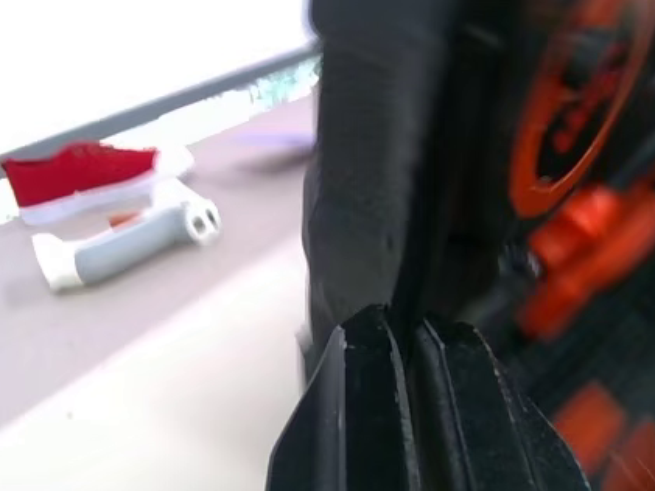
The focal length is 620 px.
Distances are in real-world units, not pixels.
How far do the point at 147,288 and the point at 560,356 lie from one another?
262 millimetres

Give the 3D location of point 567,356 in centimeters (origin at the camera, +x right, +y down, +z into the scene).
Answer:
(6.2, 2.9, 15.4)

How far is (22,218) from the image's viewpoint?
535mm

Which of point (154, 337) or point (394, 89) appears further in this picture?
point (154, 337)

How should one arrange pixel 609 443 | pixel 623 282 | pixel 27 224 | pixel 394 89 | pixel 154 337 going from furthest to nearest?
pixel 27 224 > pixel 154 337 > pixel 623 282 > pixel 609 443 > pixel 394 89

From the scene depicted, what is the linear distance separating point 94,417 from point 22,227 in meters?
0.328

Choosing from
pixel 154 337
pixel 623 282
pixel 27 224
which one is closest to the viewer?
pixel 623 282

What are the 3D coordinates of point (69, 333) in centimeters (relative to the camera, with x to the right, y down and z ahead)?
(-13.6, 4.7, 32.5)

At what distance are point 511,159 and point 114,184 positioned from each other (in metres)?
0.479

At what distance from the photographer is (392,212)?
91mm

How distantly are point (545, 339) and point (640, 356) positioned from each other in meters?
0.026

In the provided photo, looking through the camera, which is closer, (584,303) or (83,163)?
(584,303)

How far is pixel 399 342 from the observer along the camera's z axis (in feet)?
0.291

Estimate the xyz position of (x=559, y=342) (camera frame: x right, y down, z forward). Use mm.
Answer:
(60, 25, 156)

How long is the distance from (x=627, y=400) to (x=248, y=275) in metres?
0.232

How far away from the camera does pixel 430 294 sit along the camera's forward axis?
0.313 feet

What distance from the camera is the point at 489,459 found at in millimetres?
61

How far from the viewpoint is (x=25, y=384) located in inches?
11.16

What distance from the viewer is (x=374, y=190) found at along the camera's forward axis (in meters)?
0.093

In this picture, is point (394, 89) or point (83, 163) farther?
point (83, 163)

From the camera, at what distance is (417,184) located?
87mm

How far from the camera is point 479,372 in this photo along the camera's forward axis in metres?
0.073
